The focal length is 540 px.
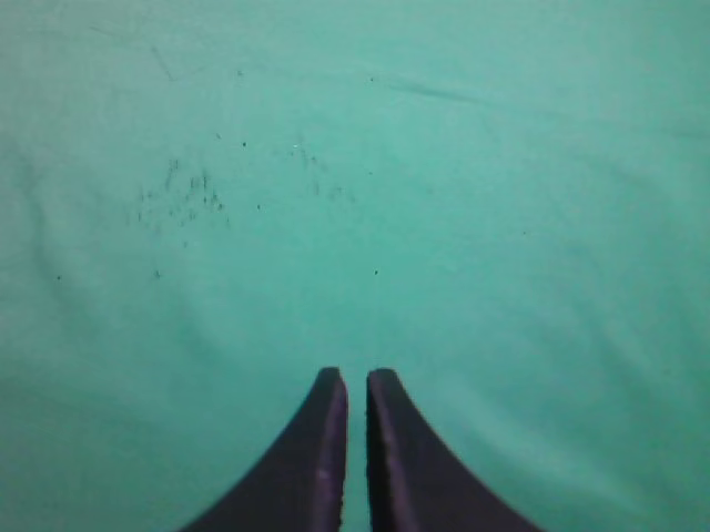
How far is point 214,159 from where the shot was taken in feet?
1.075

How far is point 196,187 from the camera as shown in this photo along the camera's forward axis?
32.0 centimetres

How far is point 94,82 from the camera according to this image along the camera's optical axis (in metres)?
0.346

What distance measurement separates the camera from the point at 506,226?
1.038ft

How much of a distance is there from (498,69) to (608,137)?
8.2 centimetres

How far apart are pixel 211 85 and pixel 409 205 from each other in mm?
149

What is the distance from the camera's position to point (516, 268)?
1.006 ft

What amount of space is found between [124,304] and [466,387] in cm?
18.5

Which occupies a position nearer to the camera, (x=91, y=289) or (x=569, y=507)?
(x=569, y=507)

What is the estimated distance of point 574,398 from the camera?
0.281m

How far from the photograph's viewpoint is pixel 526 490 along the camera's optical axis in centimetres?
26.3

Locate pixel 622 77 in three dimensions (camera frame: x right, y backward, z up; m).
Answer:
(0.174, -0.360, 0.111)

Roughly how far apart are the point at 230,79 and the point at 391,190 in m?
0.128

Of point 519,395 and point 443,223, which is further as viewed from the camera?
point 443,223

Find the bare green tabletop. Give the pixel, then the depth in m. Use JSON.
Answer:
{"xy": [444, 200], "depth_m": 0.322}

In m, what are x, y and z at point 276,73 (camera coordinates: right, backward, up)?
(-0.052, -0.353, 0.112)

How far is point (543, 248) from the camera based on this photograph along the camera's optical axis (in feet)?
1.023

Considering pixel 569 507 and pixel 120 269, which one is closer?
pixel 569 507
